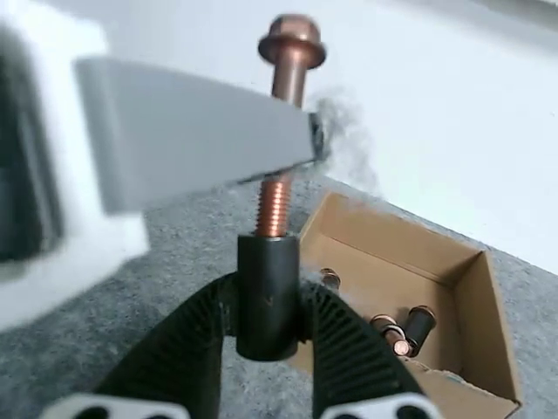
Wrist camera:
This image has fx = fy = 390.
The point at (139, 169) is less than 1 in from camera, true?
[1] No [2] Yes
[1]
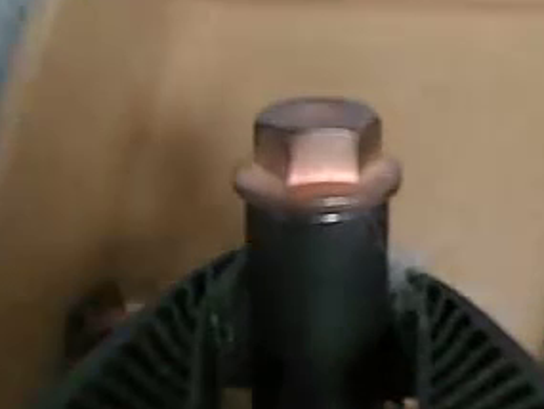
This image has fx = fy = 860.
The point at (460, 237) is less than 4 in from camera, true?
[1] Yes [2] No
[2]
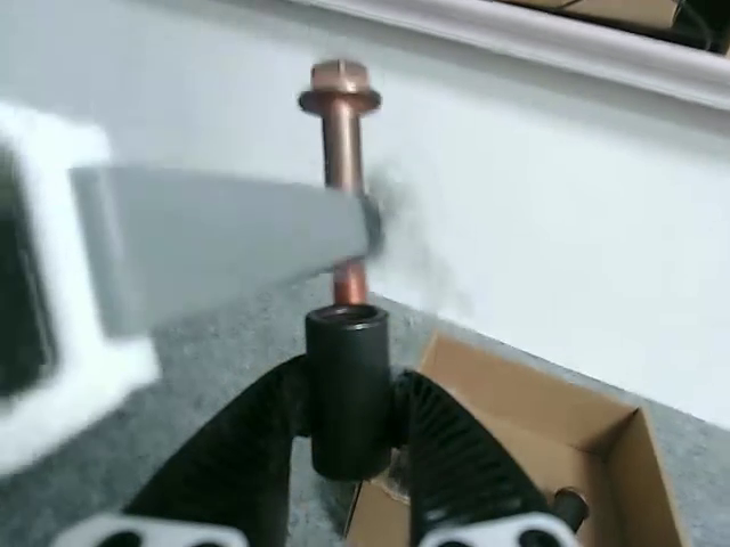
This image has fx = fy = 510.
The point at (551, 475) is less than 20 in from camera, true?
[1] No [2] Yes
[2]
